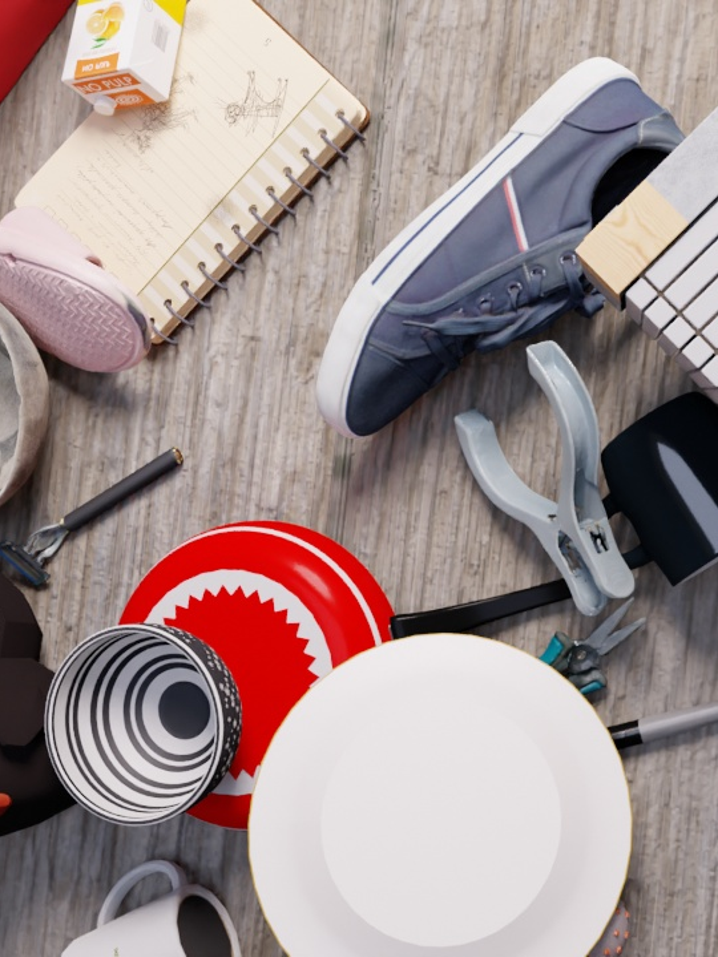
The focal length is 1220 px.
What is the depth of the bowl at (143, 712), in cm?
75.9
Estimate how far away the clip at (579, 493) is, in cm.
78.4
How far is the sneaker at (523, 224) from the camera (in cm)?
76.8
